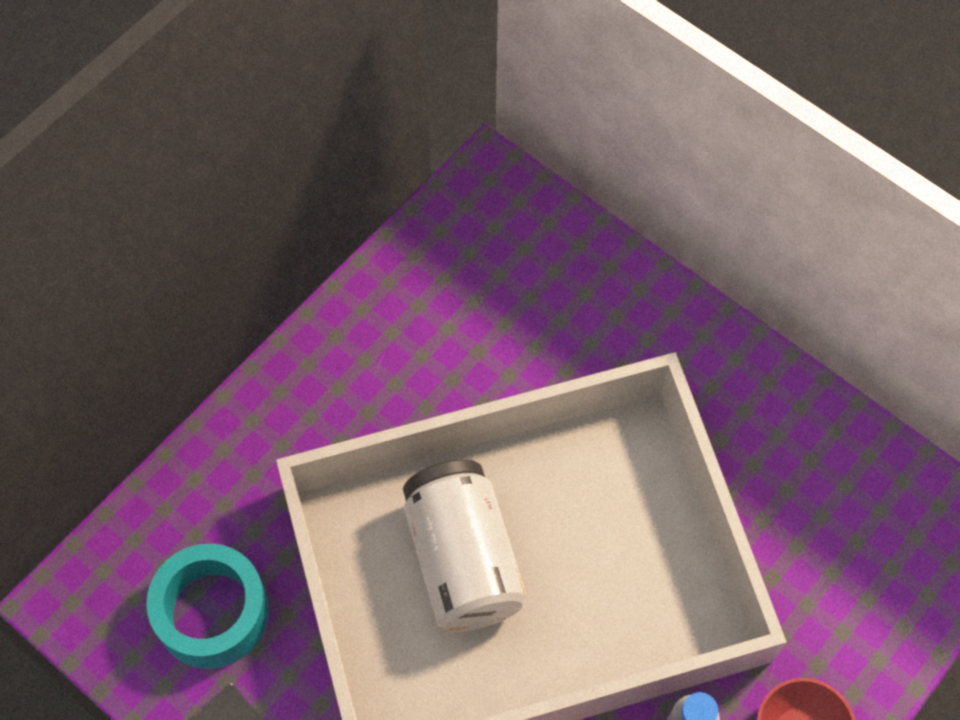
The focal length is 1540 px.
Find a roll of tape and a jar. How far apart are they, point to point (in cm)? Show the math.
Roll of tape: pixel (189, 572), depth ≈ 146.0 cm
Jar: pixel (462, 546), depth ≈ 140.6 cm
Offset in the image plane ≈ 26.2 cm
Depth offset = 146.0 − 140.6 = 5.4 cm
Total distance = √(offset in the image plane² + depth offset²) = √(26.2² + 5.4²) = 26.8 cm
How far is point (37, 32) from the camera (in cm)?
284.6
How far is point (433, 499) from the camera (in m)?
1.429
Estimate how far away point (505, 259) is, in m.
1.634
